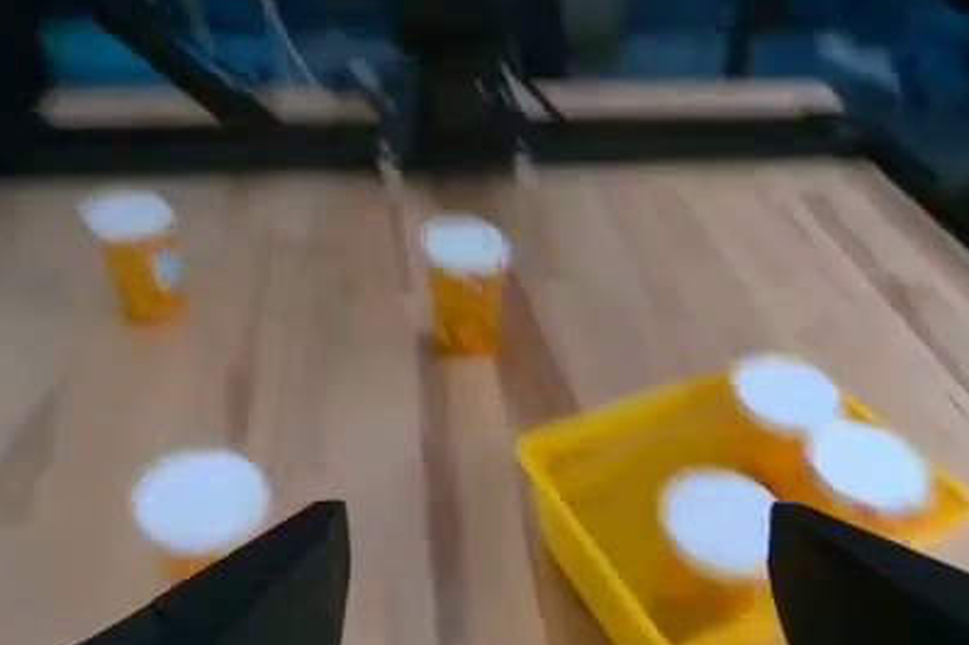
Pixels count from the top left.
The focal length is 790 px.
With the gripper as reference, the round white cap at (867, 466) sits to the right.
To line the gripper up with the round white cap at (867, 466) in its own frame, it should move 130 millimeters to the right and 74 millimeters down.
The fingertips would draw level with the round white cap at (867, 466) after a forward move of 175 millimeters.
